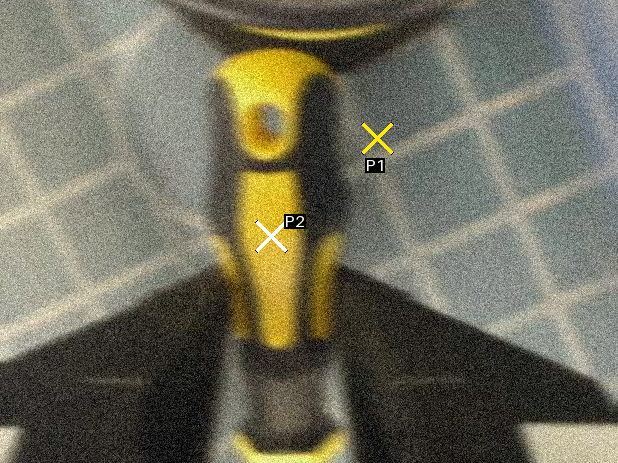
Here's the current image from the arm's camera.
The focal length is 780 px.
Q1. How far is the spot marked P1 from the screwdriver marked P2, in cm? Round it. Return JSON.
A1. {"estimate_cm": 7}

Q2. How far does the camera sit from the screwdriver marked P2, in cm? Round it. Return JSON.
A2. {"estimate_cm": 13}

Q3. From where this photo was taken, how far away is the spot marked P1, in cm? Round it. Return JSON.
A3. {"estimate_cm": 19}

